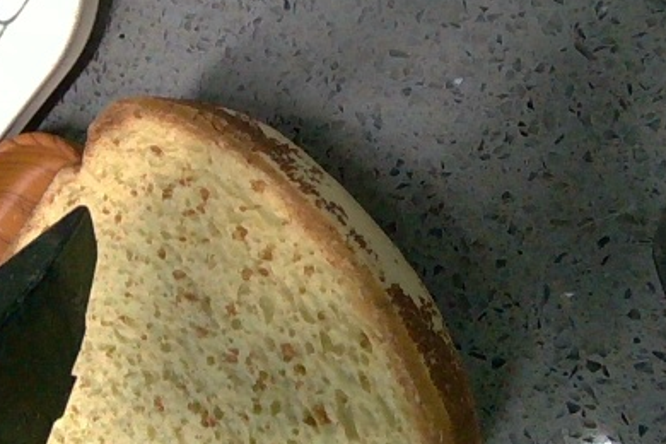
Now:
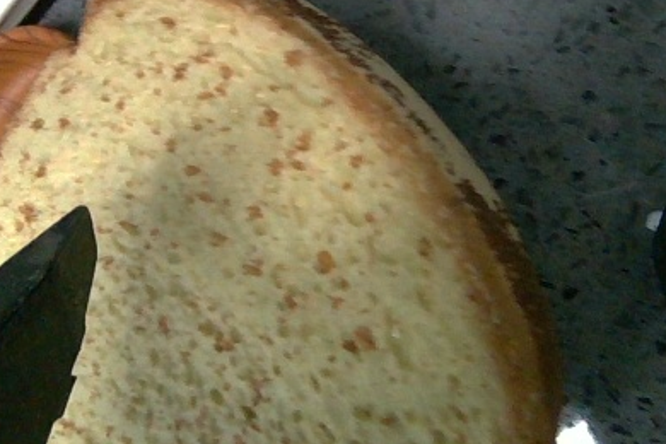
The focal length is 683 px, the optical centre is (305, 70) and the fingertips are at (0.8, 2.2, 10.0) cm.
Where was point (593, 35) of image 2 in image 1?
[508, 145]
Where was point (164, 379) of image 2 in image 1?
out of view
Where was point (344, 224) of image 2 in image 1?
[301, 321]
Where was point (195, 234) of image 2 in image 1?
[183, 328]
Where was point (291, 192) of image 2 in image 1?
[259, 294]
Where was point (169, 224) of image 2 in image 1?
[161, 319]
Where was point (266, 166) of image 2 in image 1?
[239, 272]
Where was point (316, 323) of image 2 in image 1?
[282, 402]
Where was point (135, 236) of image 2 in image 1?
[133, 328]
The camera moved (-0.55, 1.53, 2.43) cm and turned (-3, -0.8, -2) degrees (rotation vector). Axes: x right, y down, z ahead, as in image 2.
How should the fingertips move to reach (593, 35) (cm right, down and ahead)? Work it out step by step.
In image 1: (508, 145)
Lens distortion: small
Without the rotation = (508, 145) rotated by (3, 0.8, 2) degrees = (515, 116)
Parallax in y = 116 − 35 = 81 px
Pixels from centre = 116 − 70 = 46 px
Depth = (focal length × move down − pixels from centre × move ahead) / parallax = (683 × 1.53 − 46 × 2.43) / 81 = (1044.99 − 111.78) / 81 = 933.21 / 81 = 11.5 cm
Right of the camera = (x − centre x) × depth / focal length = (593 − 305) × 11.5 / 683 = 4.8 cm
Down from the camera = (y − centre y) × depth / focal length = (35 − 70) × 11.5 / 683 = -0.6 cm
Offset = (right, down, depth) − fingertips = (4.8, -0.6, 11.5) − (0.8, 2.2, 10.0) = (4.0, -2.8, 1.5) cm
Between the fingers? no
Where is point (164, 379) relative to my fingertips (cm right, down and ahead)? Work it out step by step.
In image 1: out of view, so can't triangulate
Depth by eye ≈ 10.9 cm
Right of the camera = (x − centre x) × depth / focal length = (164 − 305) × 10.9 / 683 = -2.3 cm
Down from the camera = (y − centre y) × depth / focal length = (379 − 70) × 10.9 / 683 = 4.9 cm
Offset = (right, down, depth) − fingertips = (-2.3, 4.9, 10.9) − (0.8, 2.2, 10.0) = (-3.1, 2.7, 0.9) cm
Between the fingers? no
